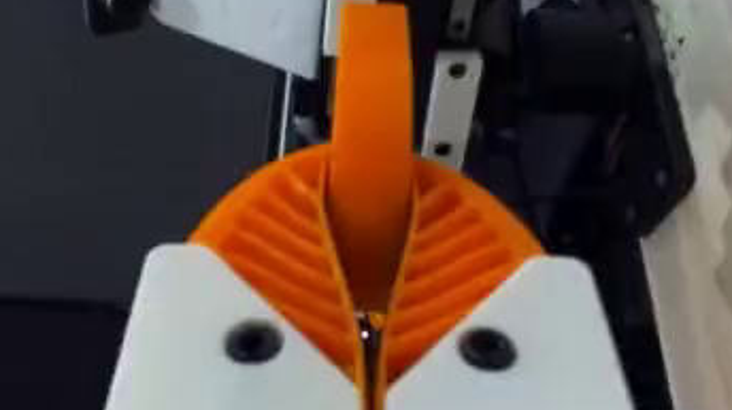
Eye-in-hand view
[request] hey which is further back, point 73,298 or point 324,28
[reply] Point 73,298.
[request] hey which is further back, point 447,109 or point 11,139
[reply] Point 11,139.
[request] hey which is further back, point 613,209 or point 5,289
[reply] Point 5,289.
